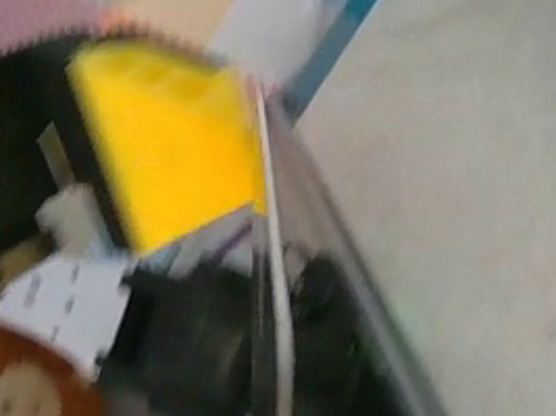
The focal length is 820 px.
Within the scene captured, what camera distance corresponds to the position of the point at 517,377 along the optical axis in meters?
0.394

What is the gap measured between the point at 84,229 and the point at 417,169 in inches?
12.39

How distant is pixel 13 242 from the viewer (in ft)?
0.761

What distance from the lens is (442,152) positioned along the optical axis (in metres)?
0.506

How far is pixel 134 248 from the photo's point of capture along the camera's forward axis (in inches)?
9.21

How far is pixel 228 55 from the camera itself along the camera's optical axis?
2.323ft

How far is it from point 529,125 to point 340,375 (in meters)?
0.174

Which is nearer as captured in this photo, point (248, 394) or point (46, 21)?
point (248, 394)

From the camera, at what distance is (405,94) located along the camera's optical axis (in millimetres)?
563

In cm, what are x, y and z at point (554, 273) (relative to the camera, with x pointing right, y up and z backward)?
(13.4, -3.2, -40.0)

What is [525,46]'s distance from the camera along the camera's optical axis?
47.8cm

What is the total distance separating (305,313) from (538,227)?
0.172m

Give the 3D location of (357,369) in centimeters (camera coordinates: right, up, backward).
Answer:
(4.6, -9.5, -47.7)

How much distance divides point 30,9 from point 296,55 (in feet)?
0.733

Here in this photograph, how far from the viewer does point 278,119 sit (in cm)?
71.5

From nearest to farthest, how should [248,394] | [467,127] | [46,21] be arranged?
[248,394] < [467,127] < [46,21]

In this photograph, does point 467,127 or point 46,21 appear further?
point 46,21

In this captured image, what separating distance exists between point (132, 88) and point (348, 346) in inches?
12.32

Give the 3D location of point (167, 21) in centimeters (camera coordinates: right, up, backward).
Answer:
(-9.0, 15.0, -67.9)

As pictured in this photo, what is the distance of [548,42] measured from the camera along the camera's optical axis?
18.22 inches

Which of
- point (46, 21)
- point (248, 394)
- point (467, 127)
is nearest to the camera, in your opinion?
point (248, 394)

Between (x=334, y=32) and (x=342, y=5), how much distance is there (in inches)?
0.94
